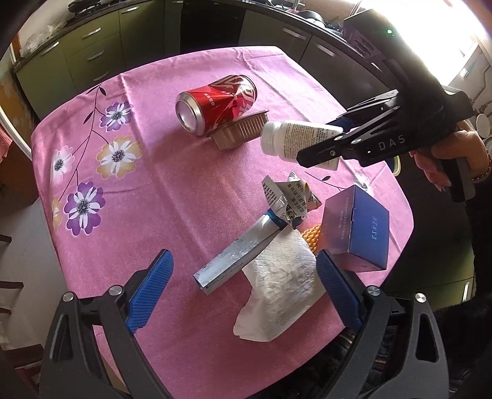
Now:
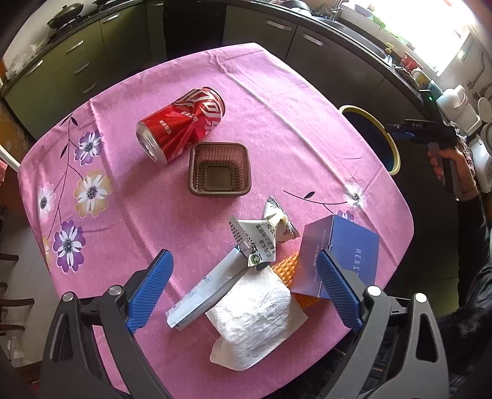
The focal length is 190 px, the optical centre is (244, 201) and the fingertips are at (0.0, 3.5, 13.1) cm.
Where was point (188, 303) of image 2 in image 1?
[221, 262]
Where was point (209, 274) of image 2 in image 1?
[241, 235]
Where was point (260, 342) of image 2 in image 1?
[290, 307]
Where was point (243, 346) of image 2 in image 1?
[275, 309]
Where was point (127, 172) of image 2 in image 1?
[159, 140]
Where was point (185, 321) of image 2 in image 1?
[216, 283]
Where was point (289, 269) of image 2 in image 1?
[314, 237]
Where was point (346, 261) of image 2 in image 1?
[366, 227]
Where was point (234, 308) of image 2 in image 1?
[272, 263]
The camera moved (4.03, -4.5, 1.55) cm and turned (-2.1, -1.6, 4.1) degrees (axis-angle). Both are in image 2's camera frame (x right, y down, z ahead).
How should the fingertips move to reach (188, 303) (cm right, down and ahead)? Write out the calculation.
Same point in image 1: (221, 262)
Lens distortion: too large to triangulate
Depth by eye: about 15.5 cm
Right of the camera: about -5.2 cm
Down from the camera: about 9.7 cm
Offset = (right, down, depth) - fingertips = (-5.2, 9.7, 15.5) - (0.0, 3.5, 13.1) = (-5.2, 6.2, 2.4) cm
Is that point where the fingertips would close? no
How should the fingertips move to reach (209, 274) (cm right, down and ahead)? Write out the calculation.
Same point in image 1: (241, 235)
Lens distortion: too large to triangulate
Depth by eye: about 17.8 cm
Right of the camera: about -3.5 cm
Down from the camera: about 7.4 cm
Offset = (right, down, depth) - fingertips = (-3.5, 7.4, 17.8) - (0.0, 3.5, 13.1) = (-3.5, 3.9, 4.7) cm
Is that point where the fingertips would close? no
